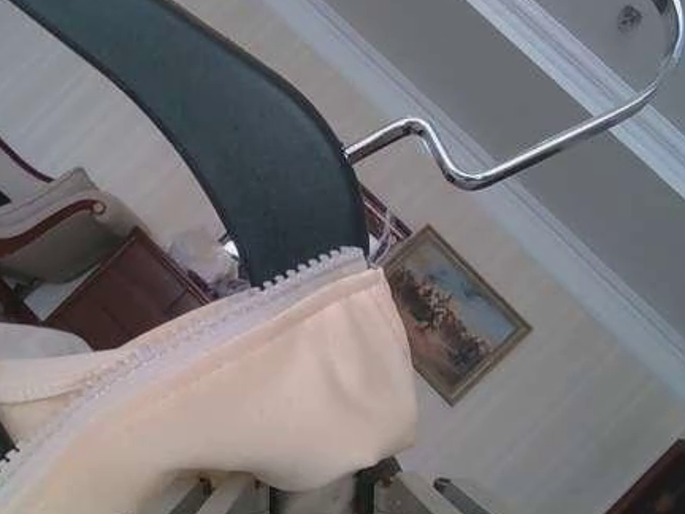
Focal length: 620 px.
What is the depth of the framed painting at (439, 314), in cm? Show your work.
Physical size ≈ 81.2 cm
Opposite edges: (387, 262), (492, 367)
Apparent size = sqrt((492 - 387)^2 + (367 - 262)^2) = 148 px
Distance = focal length * physical size / apparent size = 620 * 81.2 / 148 = 340.2 cm
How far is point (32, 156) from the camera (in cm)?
363.5
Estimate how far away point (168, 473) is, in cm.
14.5
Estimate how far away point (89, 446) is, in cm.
14.3
